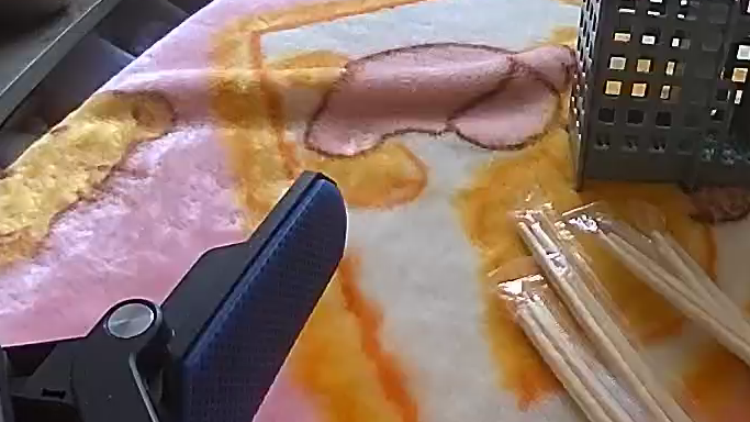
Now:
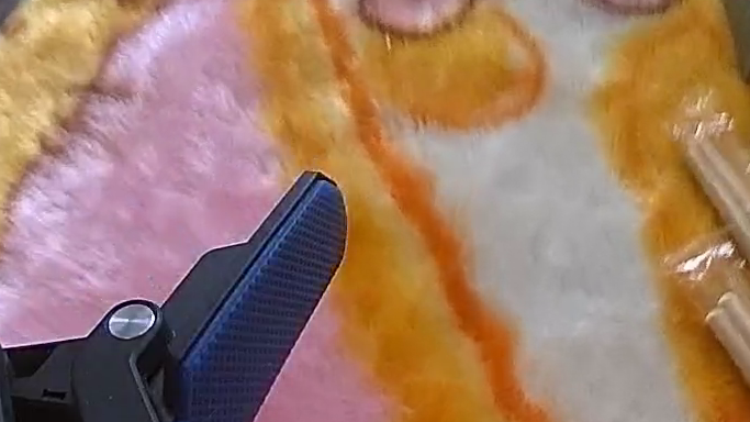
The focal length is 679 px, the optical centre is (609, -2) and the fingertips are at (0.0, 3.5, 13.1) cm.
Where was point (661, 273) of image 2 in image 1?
[488, 291]
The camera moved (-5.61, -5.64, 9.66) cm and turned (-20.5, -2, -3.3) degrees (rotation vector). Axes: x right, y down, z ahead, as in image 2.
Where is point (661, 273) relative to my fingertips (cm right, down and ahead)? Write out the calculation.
In image 1: (488, 291)
Lens distortion: noticeable, but triangulation still works here
With the camera's turn undone = (488, 291) rotated by (20.5, 2, 3.3) degrees = (513, 25)
Parallax in y = 25 - 273 = -248 px
Pixels from centre = 25 - (-2) = 27 px
Depth = (focal length × move down - pixels from centre × move ahead) / parallax = (679 × (-5.64) - 27 × 9.66) / (-248) = (-3829.56 - 260.82) / (-248) = -4090.38 / (-248) = 16.5 cm
Right of the camera ≈ 1.3 cm
Down from the camera ≈ 7.1 cm
From the fingertips = (right, down, depth) - fingertips = (1.3, 7.1, 16.5) - (0.0, 3.5, 13.1) = (1.3, 3.6, 3.4) cm
Between the fingers? no
